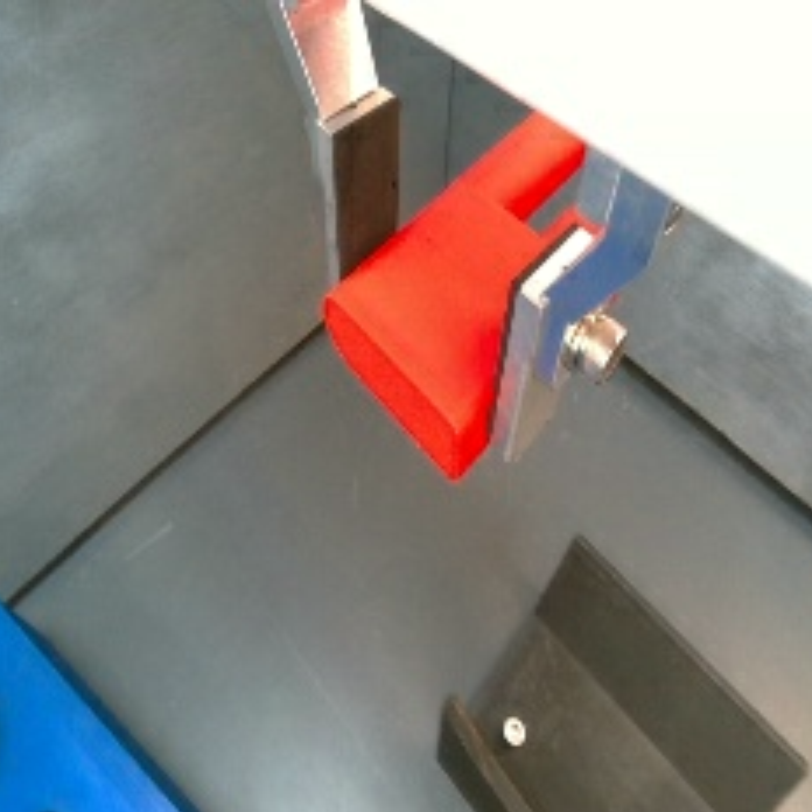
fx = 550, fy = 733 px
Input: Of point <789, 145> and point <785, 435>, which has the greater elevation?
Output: Point <789, 145>.
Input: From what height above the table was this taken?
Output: Approx. 0.289m.
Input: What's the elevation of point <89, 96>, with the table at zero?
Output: Approx. 0.122m.
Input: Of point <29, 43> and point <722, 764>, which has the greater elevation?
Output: Point <29, 43>.
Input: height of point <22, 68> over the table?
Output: Approx. 0.137m.
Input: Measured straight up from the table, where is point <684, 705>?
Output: Approx. 0.024m.
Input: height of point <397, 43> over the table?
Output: Approx. 0.082m.
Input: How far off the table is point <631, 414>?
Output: Approx. 0.000m.
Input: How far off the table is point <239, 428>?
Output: Approx. 0.000m.
